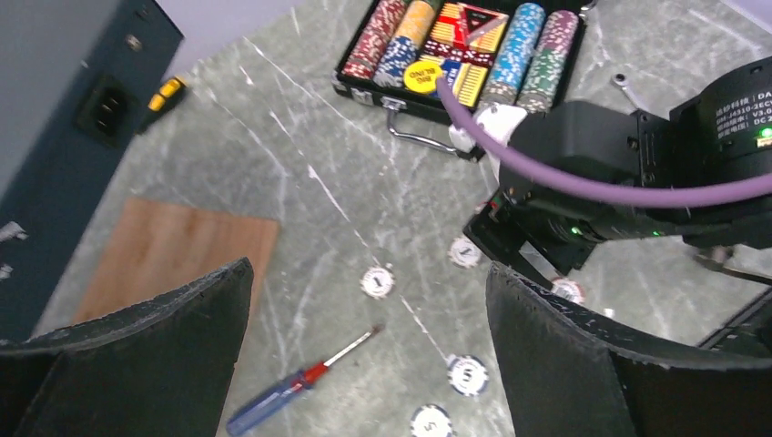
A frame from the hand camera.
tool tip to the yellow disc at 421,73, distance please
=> The fingertips are 42.0cm from the yellow disc at 421,73.
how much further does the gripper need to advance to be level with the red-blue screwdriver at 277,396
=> 3.5cm forward.
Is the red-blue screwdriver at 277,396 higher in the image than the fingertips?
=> No.
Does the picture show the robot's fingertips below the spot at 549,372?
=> No.
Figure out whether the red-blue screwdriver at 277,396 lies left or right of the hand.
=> That's left.
